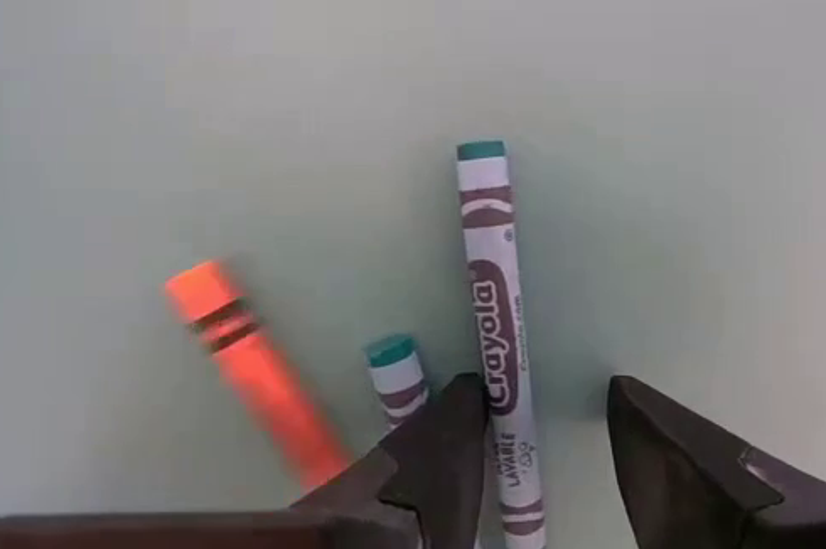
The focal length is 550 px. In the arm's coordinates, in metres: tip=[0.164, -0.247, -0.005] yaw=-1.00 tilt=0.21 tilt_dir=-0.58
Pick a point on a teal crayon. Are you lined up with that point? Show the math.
Teal crayon: at (504, 361)
Spot straight below the gripper: (543, 401)
Gap right in the image ≈ -0.010 m
Gap up in the image ≈ 0.014 m
Image right, in the arm's axes = (cos(yaw), sin(yaw)) = (cos(-1.00), sin(-1.00)) = (0.540, -0.841)
Image up, in the arm's axes = (-sin(yaw), cos(yaw)) = (0.841, 0.540)
Move = gap right * image right + gap up * image up = -0.010 * (0.540, -0.841) + 0.014 * (0.841, 0.540) = (0.006, 0.016) m
New position = tip + move = (0.164, -0.247) + (0.006, 0.016) = (0.170, -0.231) m
Length of the move = sqrt(0.006^2 + 0.016^2) = 0.017 m
Lined up (within 0.02 m)? 0.017 < 0.02, so yes
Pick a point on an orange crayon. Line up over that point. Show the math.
Orange crayon: at (255, 369)
Spot straight below the gripper: (543, 401)
Gap right in the image ≈ -0.055 m
Gap up in the image ≈ 0.009 m
Image right, in the arm's axes = (cos(yaw), sin(yaw)) = (cos(-1.00), sin(-1.00)) = (0.540, -0.841)
Image up, in the arm's axes = (-sin(yaw), cos(yaw)) = (0.841, 0.540)
Move = gap right * image right + gap up * image up = -0.055 * (0.540, -0.841) + 0.009 * (0.841, 0.540) = (-0.022, 0.051) m
New position = tip + move = (0.164, -0.247) + (-0.022, 0.051) = (0.142, -0.196) m
Length of the move = sqrt((-0.022)^2 + 0.051^2) = 0.056 m
Lined up already (within 0.02 m)? 0.056 >= 0.02, so no
